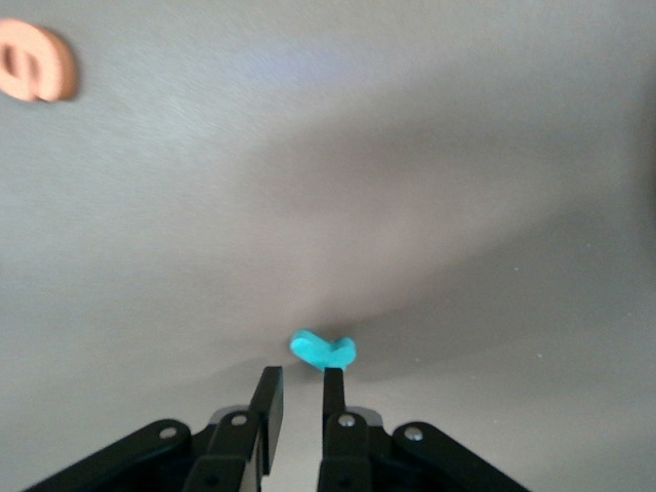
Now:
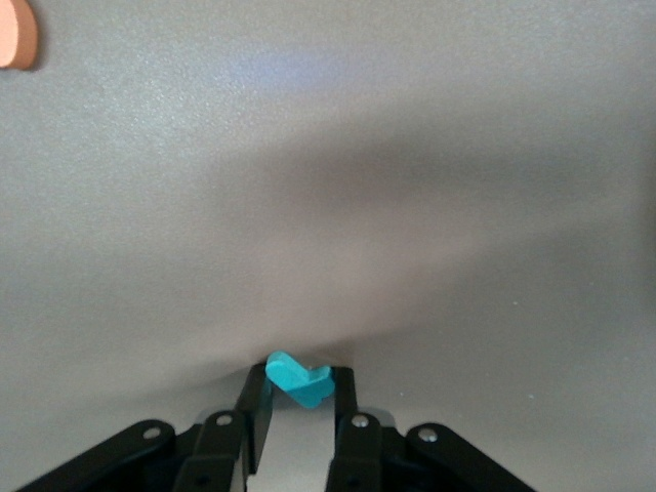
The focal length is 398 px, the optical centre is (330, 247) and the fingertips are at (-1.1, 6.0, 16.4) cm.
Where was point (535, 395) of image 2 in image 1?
[543, 353]
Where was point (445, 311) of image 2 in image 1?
[452, 281]
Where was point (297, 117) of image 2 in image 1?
[299, 116]
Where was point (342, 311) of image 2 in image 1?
[357, 288]
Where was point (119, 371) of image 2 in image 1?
[163, 355]
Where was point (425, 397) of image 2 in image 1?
[439, 361]
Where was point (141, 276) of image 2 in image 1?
[177, 269]
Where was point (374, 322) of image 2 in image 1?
[387, 296]
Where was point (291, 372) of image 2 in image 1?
[314, 347]
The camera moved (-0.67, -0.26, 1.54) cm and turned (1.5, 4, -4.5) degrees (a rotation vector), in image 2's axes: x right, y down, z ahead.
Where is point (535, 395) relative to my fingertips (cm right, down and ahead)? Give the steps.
Match in image 1: (543, 353)
Lens distortion: small
With the camera's turn undone = (543, 353) rotated by (-1.5, -4, 4.5) degrees = (501, 375)
Parallax in x = 501 − 535 = -34 px
Pixels from centre = 501 − 330 = 171 px
Depth = (focal length × move right − pixels from centre × move ahead) / parallax = (398 × (-0.67) − 171 × 1.54) / (-34) = (-266.66 − 263.34) / (-34) = -530 / (-34) = 15.6 cm
Right of the camera = (x − centre x) × depth / focal length = (535 − 330) × 15.6 / 398 = 8.0 cm
Down from the camera = (y − centre y) × depth / focal length = (395 − 247) × 15.6 / 398 = 5.8 cm
From the fingertips = (right, down, depth) − fingertips = (8.0, 5.8, 15.6) − (-1.1, 6.0, 16.4) = (9.1, -0.2, -0.8) cm
Between the fingers? no
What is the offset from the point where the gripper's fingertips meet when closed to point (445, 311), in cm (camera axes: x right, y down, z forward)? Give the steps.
Match in image 1: (452, 281)
Lens distortion: small
With the camera's turn undone = (452, 281) rotated by (-1.5, -4, 4.5) degrees = (419, 299)
Parallax in x = 419 − 445 = -26 px
Pixels from centre = 419 − 330 = 89 px
Depth = (focal length × move right − pixels from centre × move ahead) / parallax = (398 × (-0.67) − 89 × 1.54) / (-26) = (-266.66 − 137.06) / (-26) = -403.72 / (-26) = 15.5 cm
Right of the camera = (x − centre x) × depth / focal length = (445 − 330) × 15.5 / 398 = 4.5 cm
Down from the camera = (y − centre y) × depth / focal length = (311 − 247) × 15.5 / 398 = 2.5 cm
From the fingertips = (right, down, depth) − fingertips = (4.5, 2.5, 15.5) − (-1.1, 6.0, 16.4) = (5.6, -3.5, -0.9) cm
Between the fingers? no
